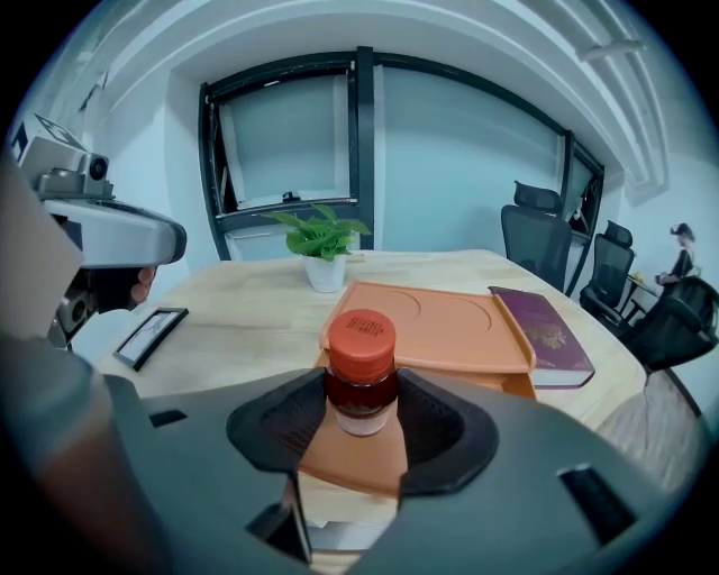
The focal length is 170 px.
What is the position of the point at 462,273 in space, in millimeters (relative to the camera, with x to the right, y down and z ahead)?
(317, -41, 490)

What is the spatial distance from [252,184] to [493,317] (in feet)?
4.39

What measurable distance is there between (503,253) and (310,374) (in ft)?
5.23

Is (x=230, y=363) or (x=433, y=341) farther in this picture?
(x=230, y=363)

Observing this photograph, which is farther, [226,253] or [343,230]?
[226,253]

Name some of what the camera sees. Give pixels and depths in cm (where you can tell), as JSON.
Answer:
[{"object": "box lid", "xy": [438, 320], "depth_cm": 20.8}, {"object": "maroon booklet", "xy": [548, 332]}, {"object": "small bottle", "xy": [361, 376], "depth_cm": 8.4}, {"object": "red cap", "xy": [361, 332], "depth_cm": 8.8}]

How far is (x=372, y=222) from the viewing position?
866mm

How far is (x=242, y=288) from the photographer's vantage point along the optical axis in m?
0.44

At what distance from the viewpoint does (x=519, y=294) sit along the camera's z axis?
11.59 inches

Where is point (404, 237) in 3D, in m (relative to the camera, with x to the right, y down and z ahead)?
(0.273, -0.308, 1.032)

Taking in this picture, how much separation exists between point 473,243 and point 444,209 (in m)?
0.35

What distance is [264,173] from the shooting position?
0.87 meters

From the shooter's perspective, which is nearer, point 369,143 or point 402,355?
point 402,355

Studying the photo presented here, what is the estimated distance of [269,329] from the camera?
11.56 inches

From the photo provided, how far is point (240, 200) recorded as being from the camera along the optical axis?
0.94 meters

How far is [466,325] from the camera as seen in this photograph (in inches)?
7.77

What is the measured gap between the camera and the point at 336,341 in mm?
83

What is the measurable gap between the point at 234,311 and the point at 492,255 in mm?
964
